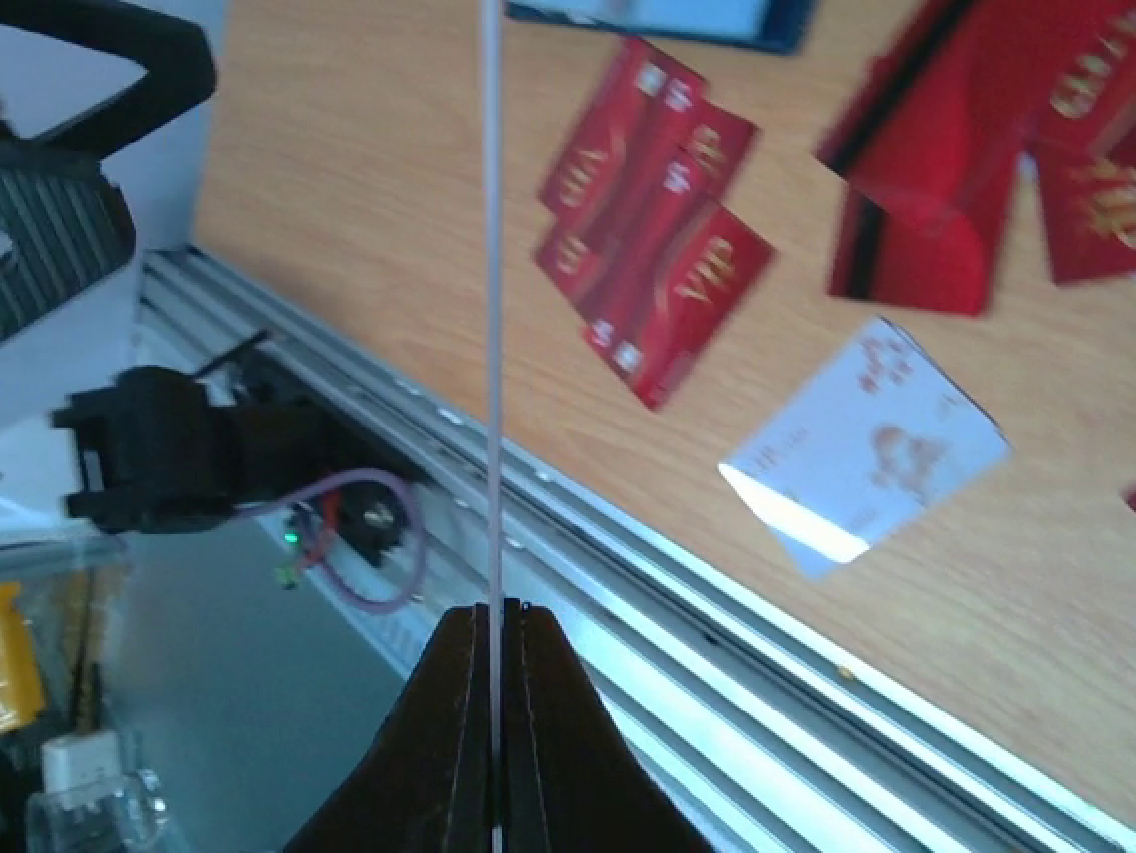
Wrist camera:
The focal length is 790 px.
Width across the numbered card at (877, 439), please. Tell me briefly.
I'd put it at 5.8 centimetres.
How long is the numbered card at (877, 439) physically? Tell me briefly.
It comes to about 8.4 centimetres.
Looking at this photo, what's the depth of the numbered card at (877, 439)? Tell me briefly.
27.4 centimetres or so.
